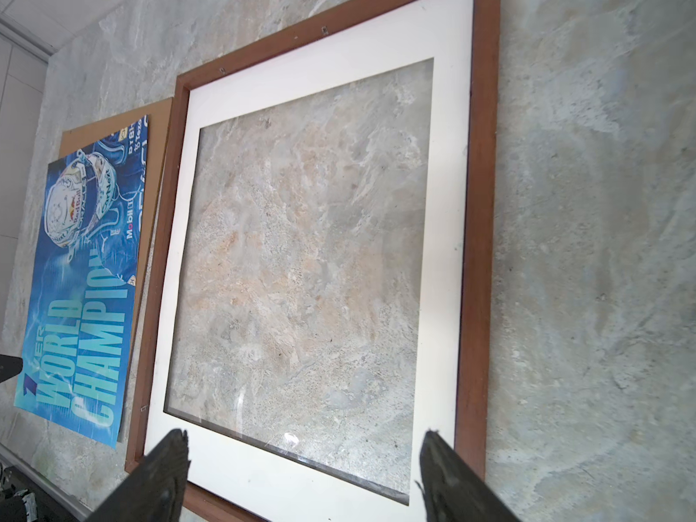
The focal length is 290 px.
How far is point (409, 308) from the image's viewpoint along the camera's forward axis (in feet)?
0.74

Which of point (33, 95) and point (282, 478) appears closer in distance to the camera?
point (282, 478)

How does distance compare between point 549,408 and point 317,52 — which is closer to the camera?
point 549,408

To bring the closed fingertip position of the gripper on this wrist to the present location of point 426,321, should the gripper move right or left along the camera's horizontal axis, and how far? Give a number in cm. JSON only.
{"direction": "right", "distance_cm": 6.9}

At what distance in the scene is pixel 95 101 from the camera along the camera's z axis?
1.494 feet

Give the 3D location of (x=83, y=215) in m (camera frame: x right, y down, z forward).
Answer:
(-0.421, -0.069, 0.413)

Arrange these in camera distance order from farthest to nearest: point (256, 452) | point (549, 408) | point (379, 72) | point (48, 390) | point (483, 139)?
point (48, 390)
point (379, 72)
point (256, 452)
point (483, 139)
point (549, 408)

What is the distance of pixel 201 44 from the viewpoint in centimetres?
36.8

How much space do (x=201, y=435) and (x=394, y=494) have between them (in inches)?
7.61

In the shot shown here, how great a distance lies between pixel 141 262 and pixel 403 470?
36.3 centimetres

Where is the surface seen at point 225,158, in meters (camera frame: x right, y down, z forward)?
(-0.140, -0.108, 0.320)

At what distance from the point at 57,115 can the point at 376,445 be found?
2.507 ft

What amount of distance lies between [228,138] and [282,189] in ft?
0.34

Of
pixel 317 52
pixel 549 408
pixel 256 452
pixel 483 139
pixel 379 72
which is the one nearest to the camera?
pixel 549 408

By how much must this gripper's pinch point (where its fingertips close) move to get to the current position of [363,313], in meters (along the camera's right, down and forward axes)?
(0.026, -0.016, 0.146)

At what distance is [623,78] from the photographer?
0.682 ft

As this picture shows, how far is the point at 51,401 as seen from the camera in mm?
368

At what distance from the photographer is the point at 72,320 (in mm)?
380

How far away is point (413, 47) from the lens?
0.856ft

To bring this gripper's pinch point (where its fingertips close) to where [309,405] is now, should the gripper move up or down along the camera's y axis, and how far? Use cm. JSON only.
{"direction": "down", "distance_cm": 5.8}

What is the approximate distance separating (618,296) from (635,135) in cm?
8.8

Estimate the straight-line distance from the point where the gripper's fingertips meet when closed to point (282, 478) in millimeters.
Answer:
191

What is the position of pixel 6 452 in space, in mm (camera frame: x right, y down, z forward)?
(-583, 304, 398)

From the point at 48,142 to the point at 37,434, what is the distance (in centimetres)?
50.1

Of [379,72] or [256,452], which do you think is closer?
[256,452]

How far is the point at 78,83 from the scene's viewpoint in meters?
0.49

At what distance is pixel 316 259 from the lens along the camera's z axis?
0.848 feet
